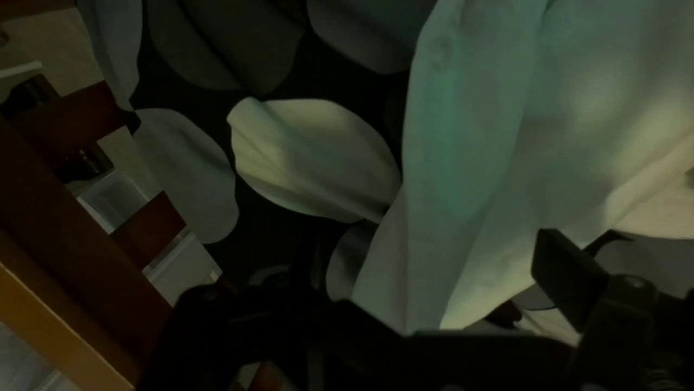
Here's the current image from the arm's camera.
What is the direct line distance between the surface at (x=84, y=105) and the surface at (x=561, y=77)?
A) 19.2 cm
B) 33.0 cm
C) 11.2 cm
B
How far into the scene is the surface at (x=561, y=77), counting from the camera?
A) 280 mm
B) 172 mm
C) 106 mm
B
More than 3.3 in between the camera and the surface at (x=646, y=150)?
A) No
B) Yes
B
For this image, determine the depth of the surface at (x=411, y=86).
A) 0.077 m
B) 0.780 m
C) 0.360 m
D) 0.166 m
D
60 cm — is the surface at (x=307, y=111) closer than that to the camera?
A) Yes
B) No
A
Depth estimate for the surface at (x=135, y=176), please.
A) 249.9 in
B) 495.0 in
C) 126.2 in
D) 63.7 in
D
